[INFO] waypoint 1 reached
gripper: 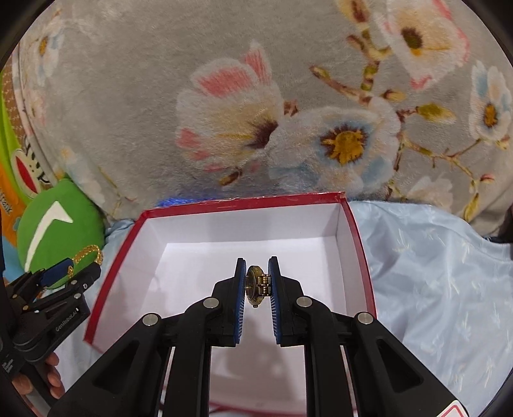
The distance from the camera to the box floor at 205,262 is 12 inches.
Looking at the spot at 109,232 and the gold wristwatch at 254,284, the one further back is the spot at 109,232.
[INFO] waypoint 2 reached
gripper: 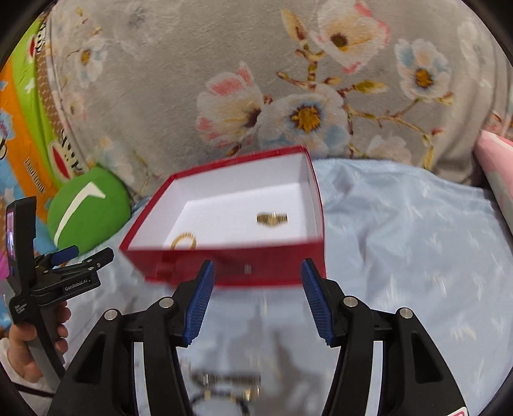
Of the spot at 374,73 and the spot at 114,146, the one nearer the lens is the spot at 374,73.
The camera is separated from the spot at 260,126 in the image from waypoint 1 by 10 inches.
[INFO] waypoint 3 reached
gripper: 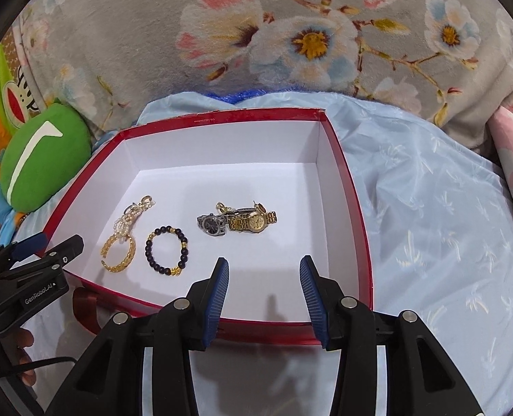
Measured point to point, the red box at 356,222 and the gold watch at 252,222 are 5 inches apart.
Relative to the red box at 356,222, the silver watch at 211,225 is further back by 4 inches.
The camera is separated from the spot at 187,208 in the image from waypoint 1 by 11 inches.
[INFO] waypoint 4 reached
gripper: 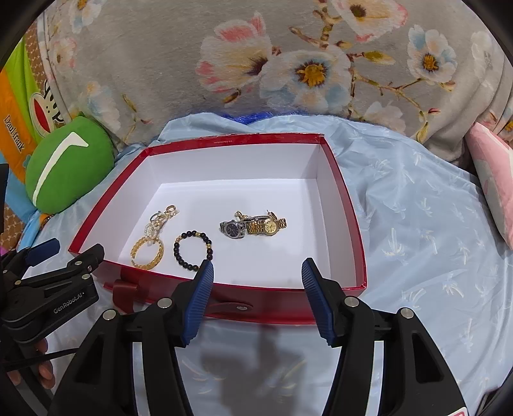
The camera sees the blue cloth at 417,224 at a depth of 10 inches.
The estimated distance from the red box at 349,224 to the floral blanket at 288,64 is 15 inches.
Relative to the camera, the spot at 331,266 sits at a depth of 9 inches.
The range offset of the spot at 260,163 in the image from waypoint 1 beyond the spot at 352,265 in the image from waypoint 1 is 4 inches.
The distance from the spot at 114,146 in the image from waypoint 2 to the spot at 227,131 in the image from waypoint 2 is 15 inches.
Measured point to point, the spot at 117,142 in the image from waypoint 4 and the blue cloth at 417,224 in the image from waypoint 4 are 32 inches apart.
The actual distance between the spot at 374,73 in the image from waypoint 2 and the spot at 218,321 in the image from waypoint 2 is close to 21 inches.
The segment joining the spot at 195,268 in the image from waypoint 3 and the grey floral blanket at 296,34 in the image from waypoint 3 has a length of 16 inches.
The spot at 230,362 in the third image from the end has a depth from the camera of 7 inches.
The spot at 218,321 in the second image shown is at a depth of 9 inches.
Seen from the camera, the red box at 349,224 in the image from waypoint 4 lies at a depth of 7 inches.
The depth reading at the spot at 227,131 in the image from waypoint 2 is 17 inches.
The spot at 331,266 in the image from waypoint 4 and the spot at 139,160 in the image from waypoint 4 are 14 inches apart.
